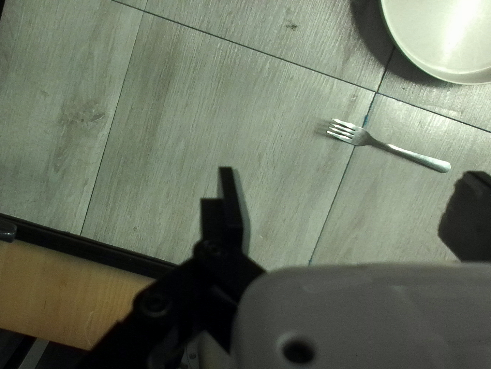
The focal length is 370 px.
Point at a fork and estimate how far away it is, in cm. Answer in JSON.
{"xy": [403, 150], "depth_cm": 47.8}
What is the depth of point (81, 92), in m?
0.452
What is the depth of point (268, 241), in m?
0.495
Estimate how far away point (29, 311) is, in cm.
50.1
